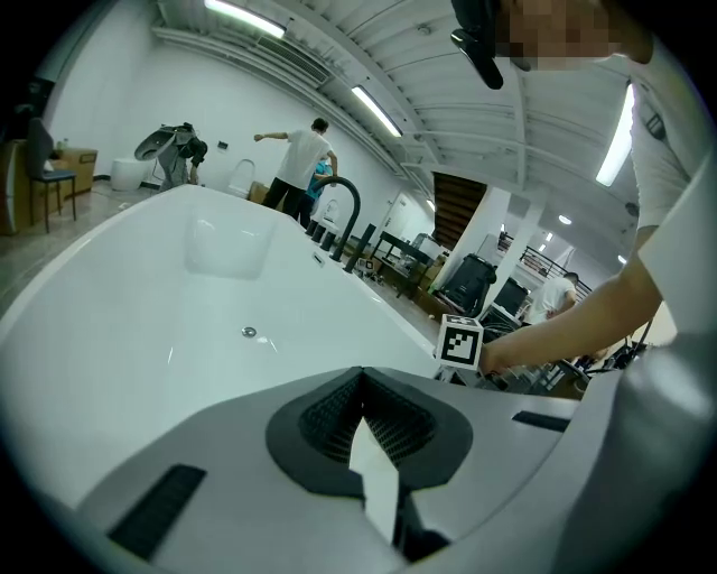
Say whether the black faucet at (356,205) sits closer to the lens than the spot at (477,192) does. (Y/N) Y
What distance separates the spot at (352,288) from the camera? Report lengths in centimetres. Roughly 55.1 centimetres.
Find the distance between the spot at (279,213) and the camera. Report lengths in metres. It's about 1.126 metres away.
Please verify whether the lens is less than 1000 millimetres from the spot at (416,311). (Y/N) N
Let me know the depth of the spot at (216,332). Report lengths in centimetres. Somewhere near 58.4 centimetres.
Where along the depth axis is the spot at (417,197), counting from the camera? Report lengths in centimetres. The camera is 556.2 centimetres from the spot at (417,197).
